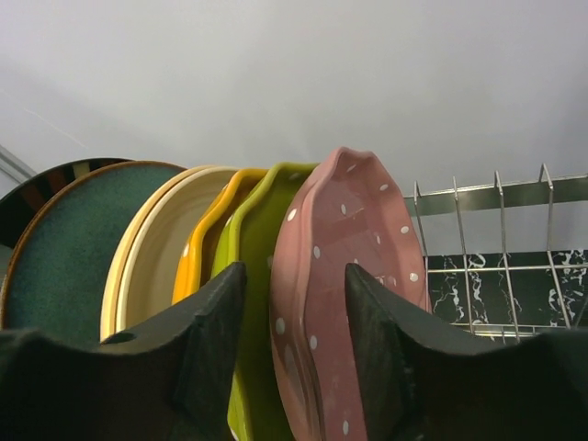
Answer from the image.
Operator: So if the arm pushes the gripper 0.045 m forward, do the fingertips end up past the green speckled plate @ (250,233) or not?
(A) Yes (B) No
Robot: (A)
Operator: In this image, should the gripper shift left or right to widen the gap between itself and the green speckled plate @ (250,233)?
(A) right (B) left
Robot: (A)
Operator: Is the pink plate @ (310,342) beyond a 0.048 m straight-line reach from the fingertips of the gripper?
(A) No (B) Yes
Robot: (A)
